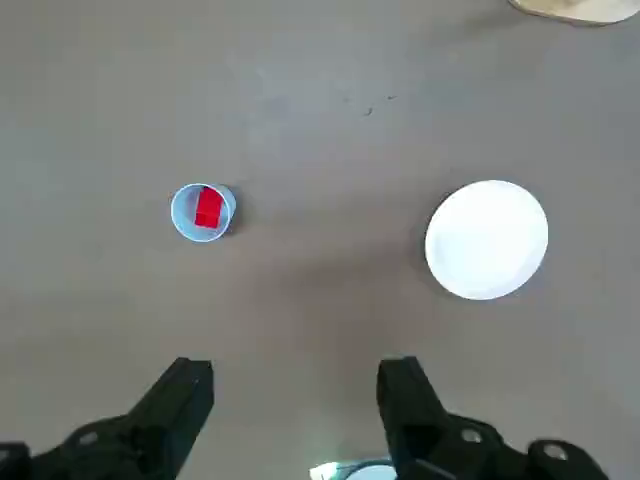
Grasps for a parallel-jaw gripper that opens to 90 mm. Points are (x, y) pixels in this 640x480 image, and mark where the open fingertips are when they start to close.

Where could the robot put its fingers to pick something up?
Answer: [[193, 180], [227, 234]]

